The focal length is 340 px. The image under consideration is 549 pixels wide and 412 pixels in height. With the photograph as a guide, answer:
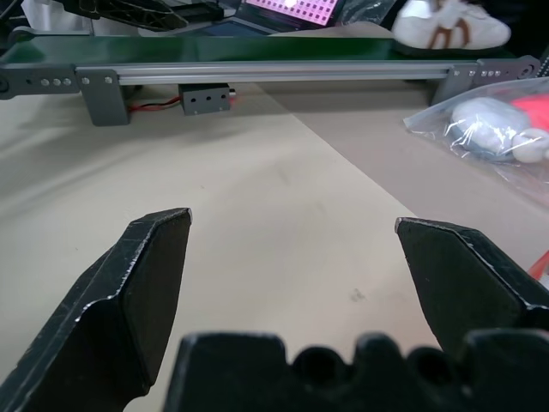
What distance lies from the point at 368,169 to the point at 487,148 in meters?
0.139

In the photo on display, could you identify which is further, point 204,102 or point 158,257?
point 204,102

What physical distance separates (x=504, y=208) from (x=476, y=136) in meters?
0.092

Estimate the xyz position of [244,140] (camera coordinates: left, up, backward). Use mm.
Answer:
(32, 76, -399)

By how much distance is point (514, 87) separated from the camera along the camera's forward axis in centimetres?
45.5

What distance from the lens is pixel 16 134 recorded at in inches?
14.99

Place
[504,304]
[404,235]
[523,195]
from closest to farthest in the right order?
[504,304], [404,235], [523,195]

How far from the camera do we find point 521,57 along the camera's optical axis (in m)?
0.459

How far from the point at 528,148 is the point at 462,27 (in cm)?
17.8

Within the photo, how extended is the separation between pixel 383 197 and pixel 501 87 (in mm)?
269

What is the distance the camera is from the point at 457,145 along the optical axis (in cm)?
40.0

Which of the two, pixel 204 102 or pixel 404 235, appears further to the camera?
pixel 204 102

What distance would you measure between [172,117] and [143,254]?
38.6 cm

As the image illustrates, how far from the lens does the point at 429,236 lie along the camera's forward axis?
8.7 centimetres

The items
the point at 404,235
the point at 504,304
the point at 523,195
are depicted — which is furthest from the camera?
the point at 523,195

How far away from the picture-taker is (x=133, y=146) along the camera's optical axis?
37.4cm

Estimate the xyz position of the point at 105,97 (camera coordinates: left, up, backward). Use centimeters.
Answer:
(18.3, 11.9, -37.2)

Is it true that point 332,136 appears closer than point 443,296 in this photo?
No

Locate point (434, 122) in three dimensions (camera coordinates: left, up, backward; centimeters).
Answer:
(-20.7, 10.5, -42.8)

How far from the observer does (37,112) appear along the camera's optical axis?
1.365ft

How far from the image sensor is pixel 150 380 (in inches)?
2.63

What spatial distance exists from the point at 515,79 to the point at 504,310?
533mm

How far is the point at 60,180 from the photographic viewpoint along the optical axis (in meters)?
0.328
